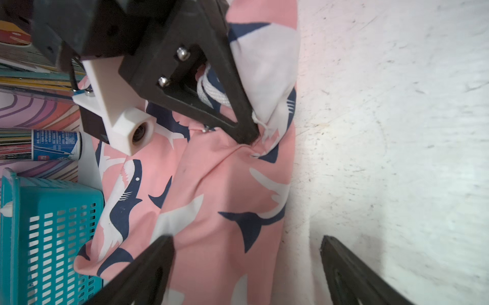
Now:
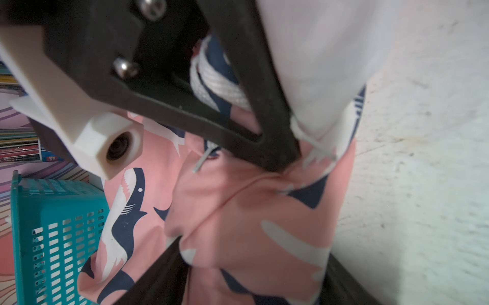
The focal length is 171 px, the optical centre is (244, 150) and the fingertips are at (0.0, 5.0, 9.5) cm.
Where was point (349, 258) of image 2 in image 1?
[292, 205]
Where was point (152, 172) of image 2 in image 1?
[148, 164]
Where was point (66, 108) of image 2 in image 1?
[113, 103]
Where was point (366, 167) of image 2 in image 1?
[300, 143]
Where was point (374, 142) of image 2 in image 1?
[303, 127]
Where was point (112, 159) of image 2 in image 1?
[134, 141]
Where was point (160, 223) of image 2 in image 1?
[153, 209]
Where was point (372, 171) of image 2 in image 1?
[303, 146]
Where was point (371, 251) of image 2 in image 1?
[304, 197]
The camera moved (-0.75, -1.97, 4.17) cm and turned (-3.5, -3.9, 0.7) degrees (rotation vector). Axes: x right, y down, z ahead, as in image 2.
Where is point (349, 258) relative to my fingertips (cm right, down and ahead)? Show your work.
Match in image 1: (292, 205)
Lens distortion: small
With the camera's turn undone = (292, 205) rotated by (3.5, 3.9, -0.7) degrees = (304, 194)
Shift in y = 194 - 258 = -64 px
Pixels from centre = 194 - 150 = 44 px
Depth = (focal length · move down - pixels from centre · move ahead) / shift = (171 · (-1.97) - 44 · 4.17) / (-64) = (-336.87 - 183.48) / (-64) = -520.35 / (-64) = 8.1 cm
Right of the camera ≈ 5.0 cm
Down from the camera ≈ 4.9 cm
From the fingertips = (right, down, depth) - fingertips = (5.0, 4.9, 8.1) - (0.0, 5.0, 9.5) = (5.0, -0.1, -1.4) cm
Between the fingers? maybe
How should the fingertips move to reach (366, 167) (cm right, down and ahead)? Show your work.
Match in image 1: (300, 143)
Lens distortion: small
With the camera's turn undone = (300, 143) rotated by (3.5, 3.9, -0.7) degrees = (313, 131)
Shift in x = 313 - 366 = -53 px
Pixels from centre = 313 - 244 = 69 px
Depth = (focal length · move right - pixels from centre · move ahead) / shift = (171 · (-0.75) - 69 · 4.17) / (-53) = (-128.25 - 287.73) / (-53) = -415.98 / (-53) = 7.8 cm
Right of the camera = (x - centre x) · depth / focal length = (366 - 244) · 7.8 / 171 = 5.6 cm
Down from the camera = (y - centre y) · depth / focal length = (167 - 150) · 7.8 / 171 = 0.8 cm
From the fingertips = (right, down, depth) - fingertips = (5.6, 0.8, 7.8) - (0.0, 5.0, 9.5) = (5.6, -4.2, -1.7) cm
Between the fingers? no
